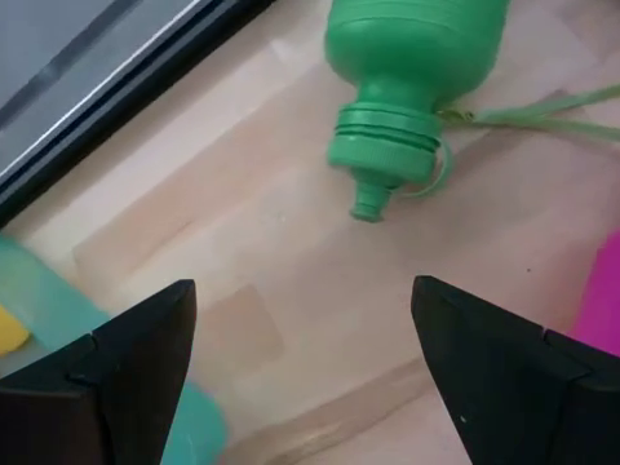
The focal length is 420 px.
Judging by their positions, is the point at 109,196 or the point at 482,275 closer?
the point at 482,275

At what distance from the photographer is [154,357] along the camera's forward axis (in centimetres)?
7.5

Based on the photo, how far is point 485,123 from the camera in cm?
21.7

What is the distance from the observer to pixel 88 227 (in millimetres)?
282

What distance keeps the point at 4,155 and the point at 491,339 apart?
6.273 ft

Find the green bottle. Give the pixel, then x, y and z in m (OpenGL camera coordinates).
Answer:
[406, 71], at (0.038, 0.064, -0.171)

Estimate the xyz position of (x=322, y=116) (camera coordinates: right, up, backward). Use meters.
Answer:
(0.007, 0.066, -0.243)

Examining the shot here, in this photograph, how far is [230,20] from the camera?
0.26 metres

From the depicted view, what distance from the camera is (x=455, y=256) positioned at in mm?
214

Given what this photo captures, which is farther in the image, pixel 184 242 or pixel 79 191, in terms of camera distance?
pixel 79 191

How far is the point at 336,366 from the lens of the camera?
224mm

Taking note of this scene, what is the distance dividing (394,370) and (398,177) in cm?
9.9

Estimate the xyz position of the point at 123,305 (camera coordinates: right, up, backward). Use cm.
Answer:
(-12.3, -4.8, -26.7)

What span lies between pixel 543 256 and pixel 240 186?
16.2 centimetres

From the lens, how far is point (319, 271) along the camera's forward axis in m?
0.23

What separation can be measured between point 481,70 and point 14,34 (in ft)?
6.67

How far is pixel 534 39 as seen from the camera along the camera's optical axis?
8.47 inches

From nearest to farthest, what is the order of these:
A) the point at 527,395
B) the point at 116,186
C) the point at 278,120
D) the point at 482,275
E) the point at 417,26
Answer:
the point at 527,395 < the point at 417,26 < the point at 482,275 < the point at 278,120 < the point at 116,186
